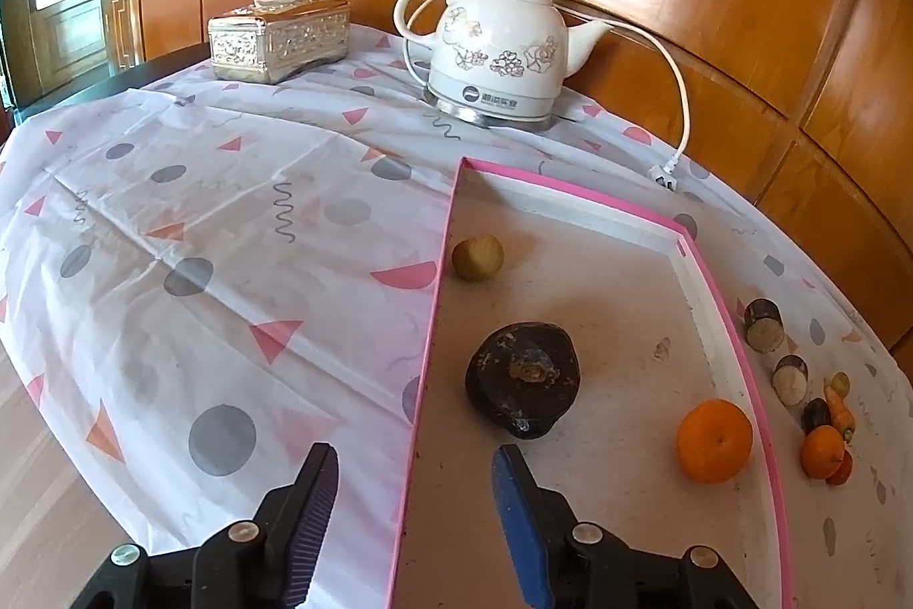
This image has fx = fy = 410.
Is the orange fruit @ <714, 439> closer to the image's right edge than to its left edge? yes
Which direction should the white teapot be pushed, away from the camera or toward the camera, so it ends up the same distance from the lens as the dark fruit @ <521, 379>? toward the camera
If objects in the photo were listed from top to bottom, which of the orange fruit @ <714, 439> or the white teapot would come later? the orange fruit
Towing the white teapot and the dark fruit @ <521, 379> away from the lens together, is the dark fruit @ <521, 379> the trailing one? yes
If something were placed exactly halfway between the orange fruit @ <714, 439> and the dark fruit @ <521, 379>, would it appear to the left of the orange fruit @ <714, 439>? yes
